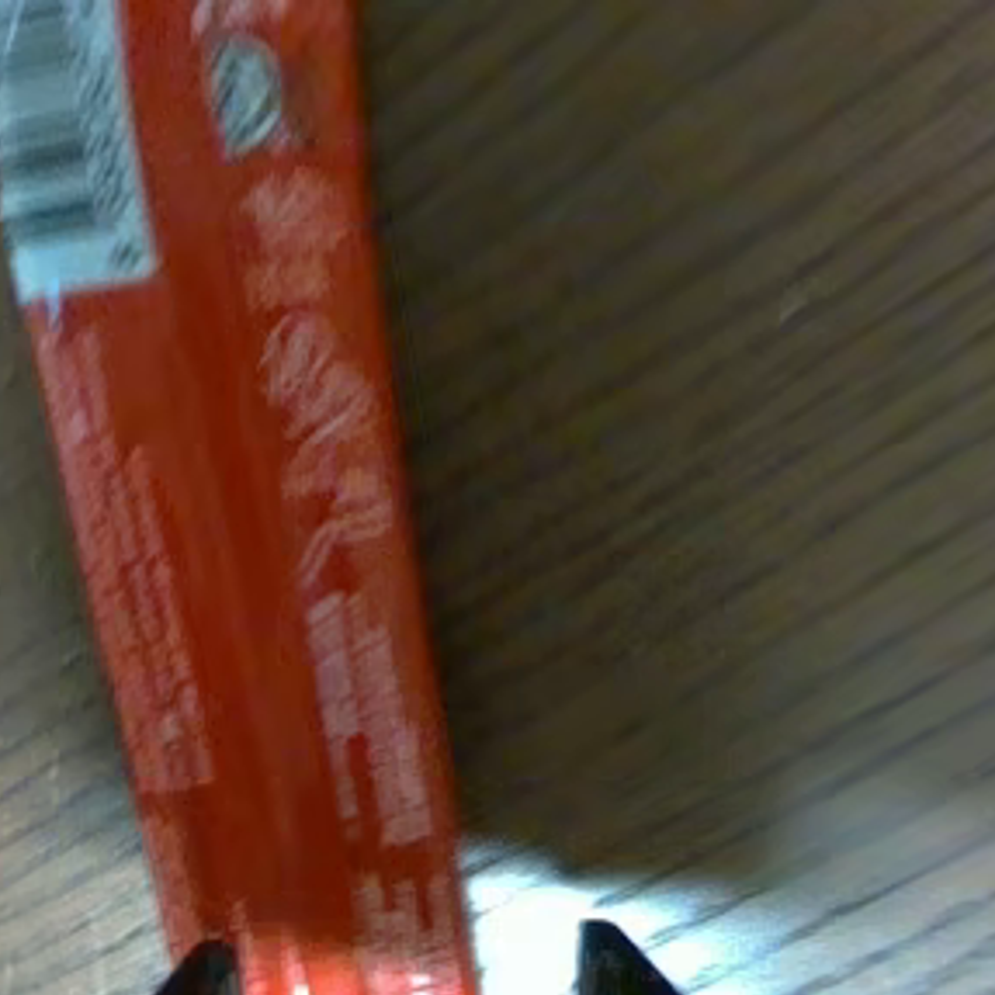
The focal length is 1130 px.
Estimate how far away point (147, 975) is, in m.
0.116
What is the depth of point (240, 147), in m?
0.086
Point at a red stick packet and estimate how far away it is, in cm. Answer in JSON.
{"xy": [171, 105], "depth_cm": 8.6}
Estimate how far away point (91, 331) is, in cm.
9.1
